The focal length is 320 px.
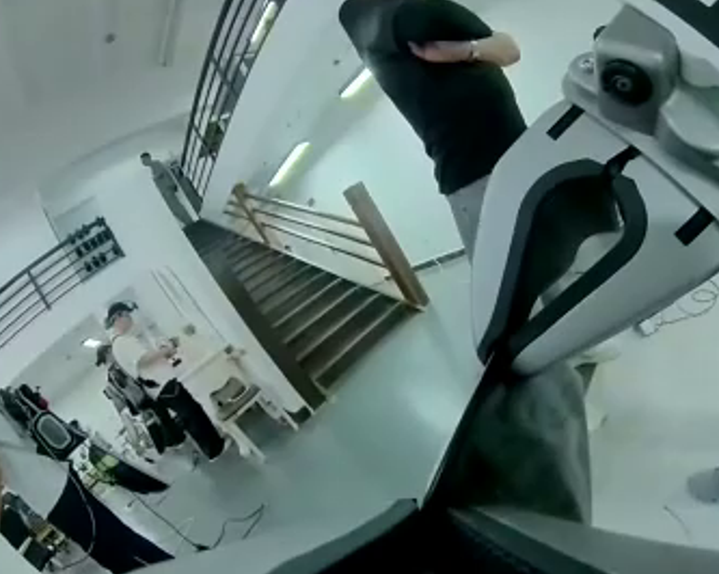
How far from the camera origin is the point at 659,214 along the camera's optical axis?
8.0 cm

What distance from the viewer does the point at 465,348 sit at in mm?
1881

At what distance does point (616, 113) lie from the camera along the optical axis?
0.088 metres

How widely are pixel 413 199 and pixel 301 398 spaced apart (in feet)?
9.032

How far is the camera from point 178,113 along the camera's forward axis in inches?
201.28

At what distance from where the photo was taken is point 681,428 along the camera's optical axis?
802mm

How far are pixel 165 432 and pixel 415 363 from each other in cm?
222.9

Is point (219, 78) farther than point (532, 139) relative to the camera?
Yes

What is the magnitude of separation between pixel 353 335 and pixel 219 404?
1246mm

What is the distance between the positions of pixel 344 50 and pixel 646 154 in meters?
3.685

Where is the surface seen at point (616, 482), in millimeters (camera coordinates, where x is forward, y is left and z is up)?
(812, -916, -689)

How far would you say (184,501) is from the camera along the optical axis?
82.14 inches

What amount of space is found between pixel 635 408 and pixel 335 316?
2573mm

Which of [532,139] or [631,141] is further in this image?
[532,139]

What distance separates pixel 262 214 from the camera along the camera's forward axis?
4.466 metres

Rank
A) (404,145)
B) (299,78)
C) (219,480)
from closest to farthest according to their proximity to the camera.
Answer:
(219,480) < (299,78) < (404,145)

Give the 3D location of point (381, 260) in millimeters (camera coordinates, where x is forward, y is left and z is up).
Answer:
(3224, -207, 268)

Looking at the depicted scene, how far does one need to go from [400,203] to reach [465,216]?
3.407m

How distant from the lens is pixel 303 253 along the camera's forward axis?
162.16 inches

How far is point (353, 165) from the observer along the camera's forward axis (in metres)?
4.298

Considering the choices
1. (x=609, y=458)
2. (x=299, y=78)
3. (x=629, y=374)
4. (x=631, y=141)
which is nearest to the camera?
(x=631, y=141)

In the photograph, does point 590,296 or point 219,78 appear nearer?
point 590,296

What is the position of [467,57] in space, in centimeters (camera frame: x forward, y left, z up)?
(68.9, -23.1, 55.8)
